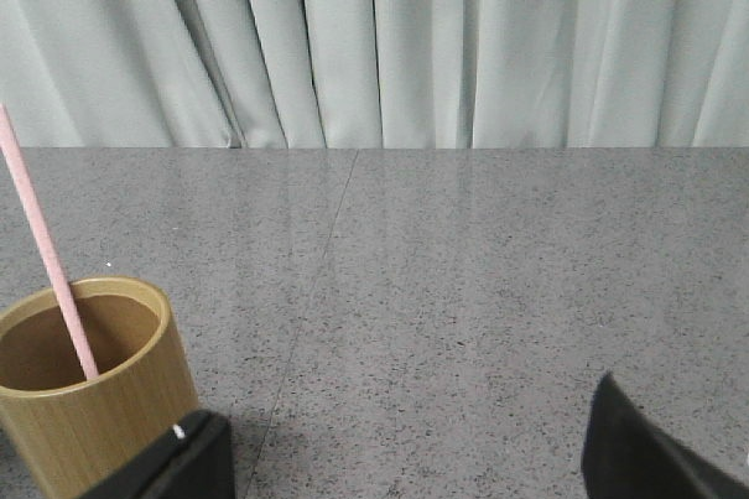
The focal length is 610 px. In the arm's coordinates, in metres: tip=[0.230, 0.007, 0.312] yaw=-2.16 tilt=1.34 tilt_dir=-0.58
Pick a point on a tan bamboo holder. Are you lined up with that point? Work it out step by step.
Tan bamboo holder: at (76, 430)
Going straight down, the gripper lands: below the image
Gap right in the image: about -0.138 m
Gap up in the image: about 0.095 m
Image right, in the arm's axes = (cos(yaw), sin(yaw)) = (cos(-2.16), sin(-2.16)) = (-0.556, -0.831)
Image up, in the arm's axes = (-sin(yaw), cos(yaw)) = (0.831, -0.556)
Move = gap right * image right + gap up * image up = -0.138 * (-0.556, -0.831) + 0.095 * (0.831, -0.556) = (0.156, 0.062) m
Goal = tip + move = (0.230, 0.007) + (0.156, 0.062) = (0.386, 0.069) m
Distance to move = sqrt(0.156^2 + 0.062^2) = 0.168 m
Lined up (within 0.02 m)? 0.168 >= 0.02, so no
